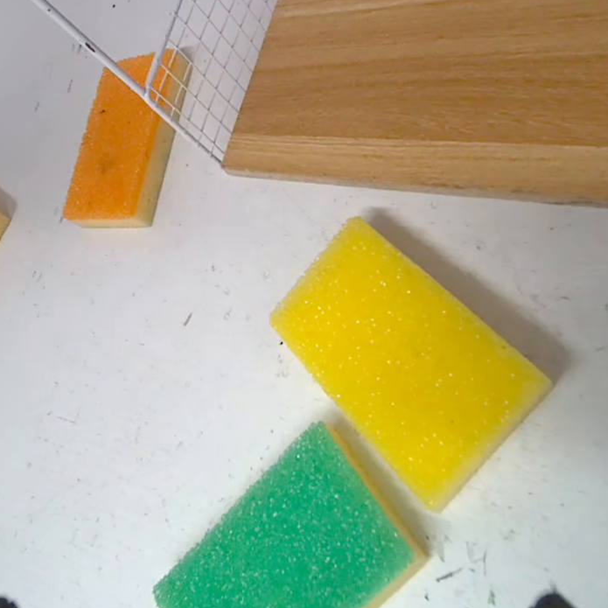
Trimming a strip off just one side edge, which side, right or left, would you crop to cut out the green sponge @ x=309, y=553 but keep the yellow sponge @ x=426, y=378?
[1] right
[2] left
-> 2
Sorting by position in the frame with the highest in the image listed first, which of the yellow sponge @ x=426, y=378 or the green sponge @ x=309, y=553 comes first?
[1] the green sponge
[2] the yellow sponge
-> 2
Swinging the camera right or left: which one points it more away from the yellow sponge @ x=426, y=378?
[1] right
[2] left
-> 2
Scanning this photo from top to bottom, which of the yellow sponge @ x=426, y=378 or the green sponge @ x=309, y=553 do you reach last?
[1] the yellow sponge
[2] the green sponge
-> 2
